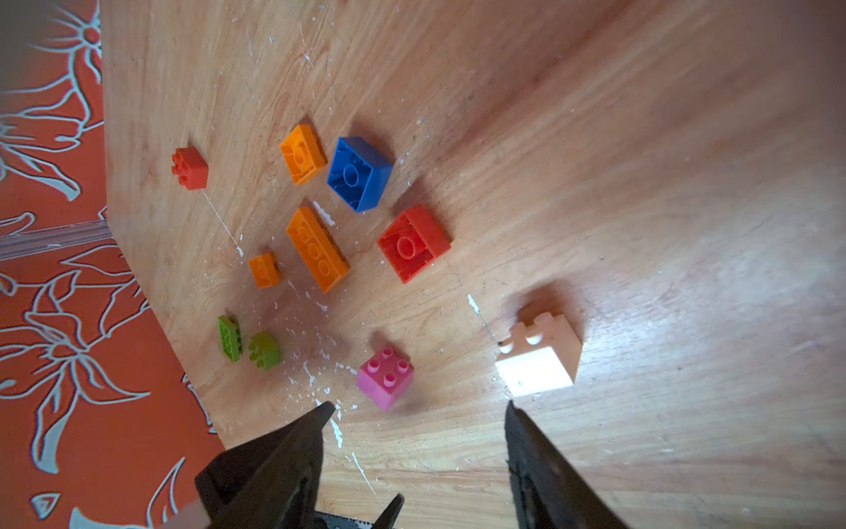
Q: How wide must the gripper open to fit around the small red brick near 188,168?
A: 4.3 cm
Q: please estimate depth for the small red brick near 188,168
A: 33.1 cm
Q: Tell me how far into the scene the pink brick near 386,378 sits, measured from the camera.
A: 22.5 cm
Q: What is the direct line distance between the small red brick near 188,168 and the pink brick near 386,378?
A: 31.1 cm
